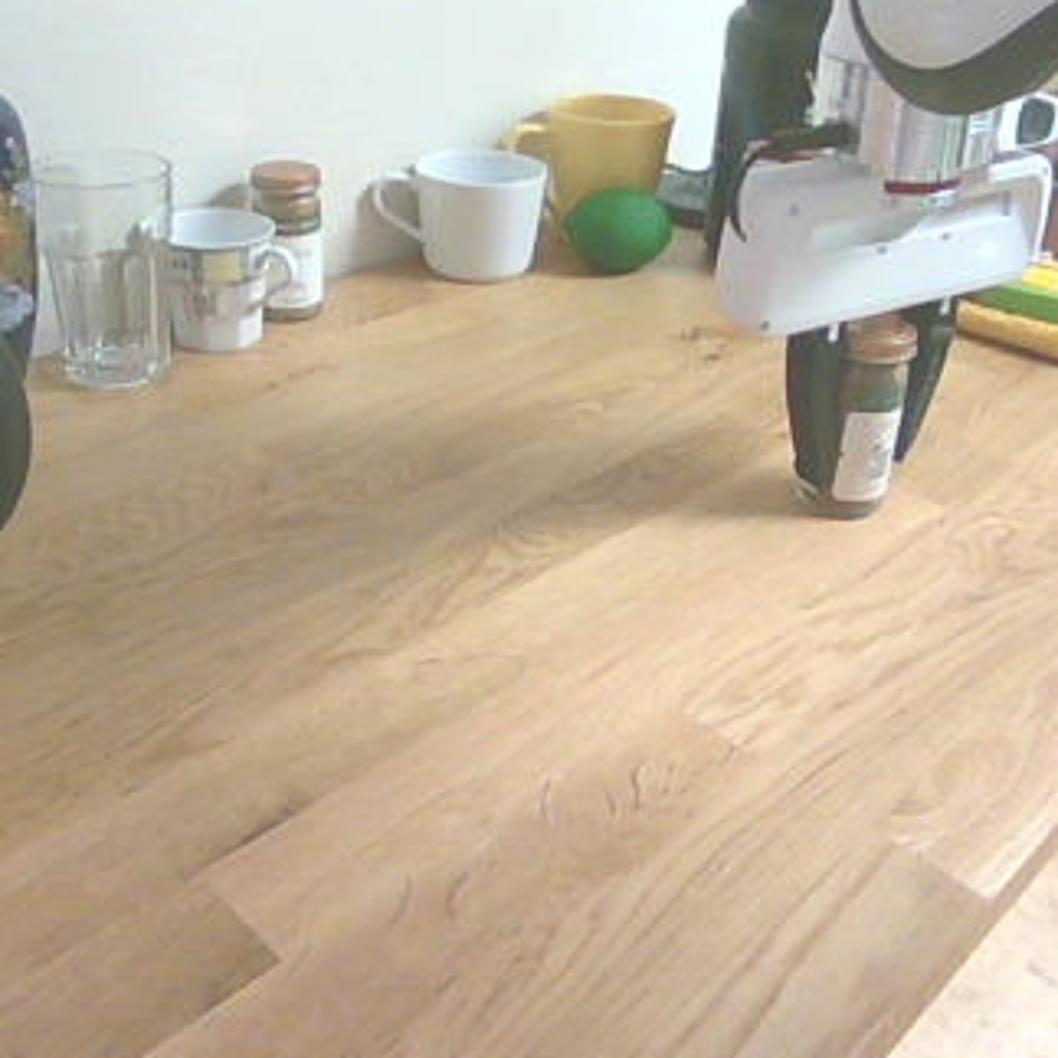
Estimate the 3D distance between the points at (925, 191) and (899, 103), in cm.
5.0
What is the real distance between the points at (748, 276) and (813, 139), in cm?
7.1
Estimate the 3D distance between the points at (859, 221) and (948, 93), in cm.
14.5
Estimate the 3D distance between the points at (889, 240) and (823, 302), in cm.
4.7
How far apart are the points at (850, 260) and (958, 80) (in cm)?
16.1
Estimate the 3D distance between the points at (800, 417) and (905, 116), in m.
0.169
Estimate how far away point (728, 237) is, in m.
0.612
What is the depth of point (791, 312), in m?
0.614
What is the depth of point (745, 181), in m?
0.590
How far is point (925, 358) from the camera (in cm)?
69.0
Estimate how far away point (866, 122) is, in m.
0.597
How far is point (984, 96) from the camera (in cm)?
47.2
